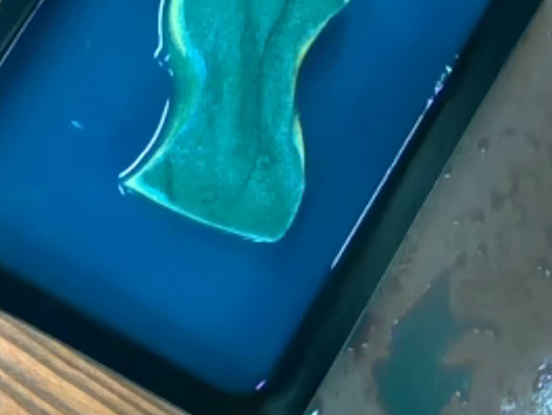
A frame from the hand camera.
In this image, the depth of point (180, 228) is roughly 296 mm.
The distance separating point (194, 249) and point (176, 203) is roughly 38 mm.
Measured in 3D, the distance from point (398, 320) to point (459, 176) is 75 mm.
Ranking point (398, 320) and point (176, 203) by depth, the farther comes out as point (398, 320).
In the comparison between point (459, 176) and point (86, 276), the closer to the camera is point (86, 276).
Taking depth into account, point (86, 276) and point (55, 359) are 40 mm apart.
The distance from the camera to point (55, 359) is 292 mm.
